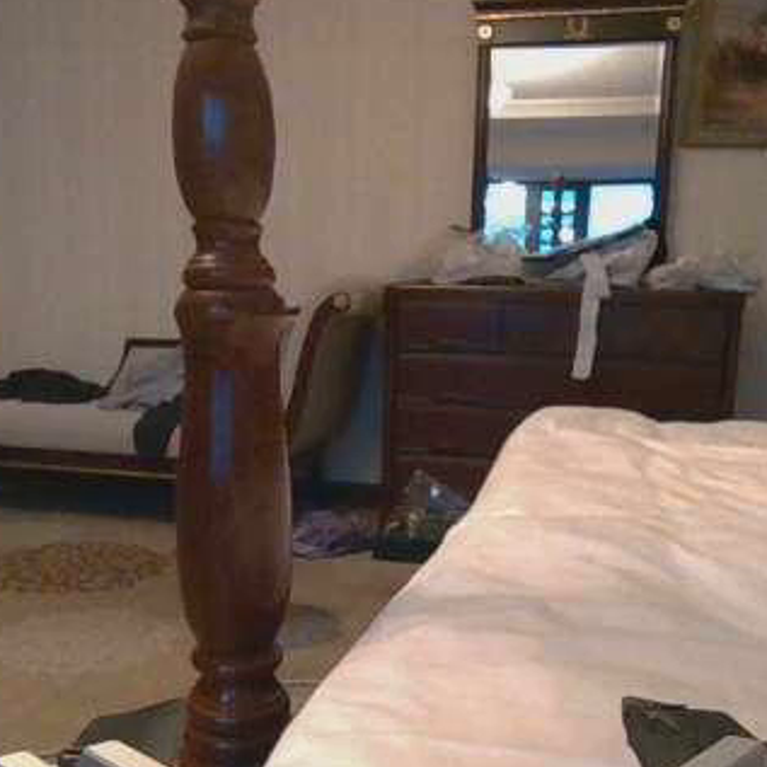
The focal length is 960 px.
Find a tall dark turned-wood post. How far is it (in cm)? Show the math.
Pixel: (235, 485)
Opposite edges: (186, 350), (280, 348)
Size in pixels = √((280 - 186)² + (350 - 348)²) = 94 px
Real size ≈ 7.5 cm
Distance from the camera = focal length · real size / size in pixels = 960 · 7.5 / 94 = 76.6 cm
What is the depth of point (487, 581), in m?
0.73
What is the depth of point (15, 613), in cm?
249.7
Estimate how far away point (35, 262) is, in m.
4.07
